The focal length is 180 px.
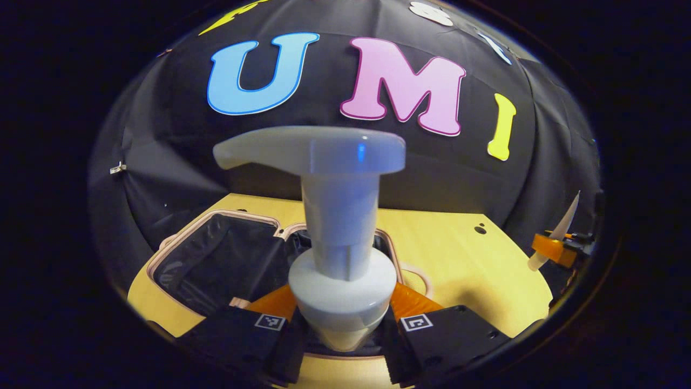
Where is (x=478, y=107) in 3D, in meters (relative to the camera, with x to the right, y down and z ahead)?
(0.415, -0.329, 0.364)

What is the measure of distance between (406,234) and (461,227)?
0.790 feet

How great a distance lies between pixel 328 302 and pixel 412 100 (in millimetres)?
486

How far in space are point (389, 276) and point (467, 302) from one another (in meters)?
0.351

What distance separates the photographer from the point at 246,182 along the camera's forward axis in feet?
1.735

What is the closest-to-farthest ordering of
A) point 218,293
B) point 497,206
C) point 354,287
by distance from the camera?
point 354,287, point 218,293, point 497,206

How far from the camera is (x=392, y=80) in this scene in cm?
33.3

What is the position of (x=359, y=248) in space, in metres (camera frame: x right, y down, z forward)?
(0.004, 0.022, 0.064)

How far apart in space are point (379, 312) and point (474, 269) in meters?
0.436

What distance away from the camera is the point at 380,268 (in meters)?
0.080

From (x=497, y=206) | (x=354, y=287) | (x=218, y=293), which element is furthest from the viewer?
(x=497, y=206)

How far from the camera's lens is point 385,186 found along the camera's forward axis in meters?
0.532

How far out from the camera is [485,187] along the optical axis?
1.749 ft

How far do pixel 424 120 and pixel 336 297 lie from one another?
1.591ft

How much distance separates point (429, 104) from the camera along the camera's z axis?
0.369 metres

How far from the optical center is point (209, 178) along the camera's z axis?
496mm

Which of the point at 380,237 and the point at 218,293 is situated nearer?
the point at 218,293

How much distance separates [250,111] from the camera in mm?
346

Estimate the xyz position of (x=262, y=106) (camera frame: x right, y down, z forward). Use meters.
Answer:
(-0.218, -0.264, 0.343)

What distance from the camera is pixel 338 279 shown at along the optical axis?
0.230 feet

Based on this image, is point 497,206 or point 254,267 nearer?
point 254,267

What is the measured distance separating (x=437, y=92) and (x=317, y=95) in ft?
1.058

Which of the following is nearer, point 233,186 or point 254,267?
point 254,267
